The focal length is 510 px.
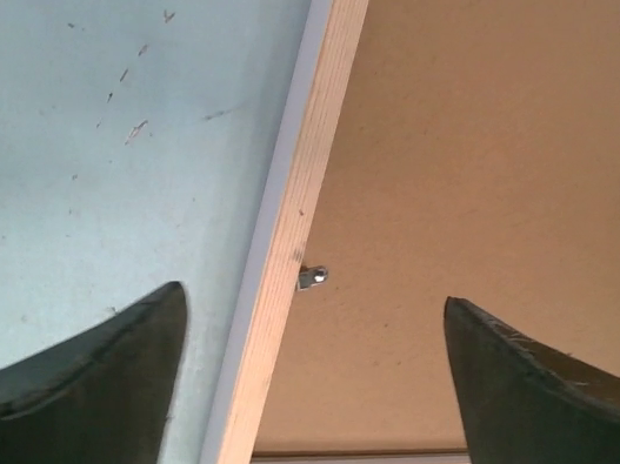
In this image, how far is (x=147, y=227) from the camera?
0.644 feet

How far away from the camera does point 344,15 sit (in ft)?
0.670

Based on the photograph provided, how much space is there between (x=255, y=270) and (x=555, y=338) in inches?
7.80

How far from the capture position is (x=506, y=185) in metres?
0.259

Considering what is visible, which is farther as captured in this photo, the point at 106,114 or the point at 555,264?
the point at 555,264

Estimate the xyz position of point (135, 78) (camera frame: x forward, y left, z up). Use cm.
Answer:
(18.5, 6.3, 5.5)

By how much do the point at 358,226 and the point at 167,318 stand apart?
0.385 feet

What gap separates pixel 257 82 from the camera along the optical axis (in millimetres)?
202

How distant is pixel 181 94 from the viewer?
0.192m

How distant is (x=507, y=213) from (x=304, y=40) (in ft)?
0.453

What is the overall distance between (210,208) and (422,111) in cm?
10.7

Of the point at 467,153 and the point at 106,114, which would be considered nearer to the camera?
the point at 106,114

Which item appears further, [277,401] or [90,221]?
[277,401]

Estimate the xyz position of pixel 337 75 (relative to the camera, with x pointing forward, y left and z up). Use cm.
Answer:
(20.9, -1.1, 6.4)

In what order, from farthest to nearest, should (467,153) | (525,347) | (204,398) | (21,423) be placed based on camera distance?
(467,153)
(204,398)
(525,347)
(21,423)

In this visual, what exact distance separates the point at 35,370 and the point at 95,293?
0.111 meters

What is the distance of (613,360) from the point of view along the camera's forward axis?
0.329m

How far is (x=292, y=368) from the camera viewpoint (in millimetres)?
233

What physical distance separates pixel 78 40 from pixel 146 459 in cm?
13.8

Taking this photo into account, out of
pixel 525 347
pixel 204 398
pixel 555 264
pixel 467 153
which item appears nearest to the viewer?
pixel 525 347

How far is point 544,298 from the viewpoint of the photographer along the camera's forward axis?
11.30 inches

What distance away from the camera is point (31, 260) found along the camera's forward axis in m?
0.182

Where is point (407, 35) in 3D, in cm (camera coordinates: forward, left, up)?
(22.3, -4.3, 8.6)
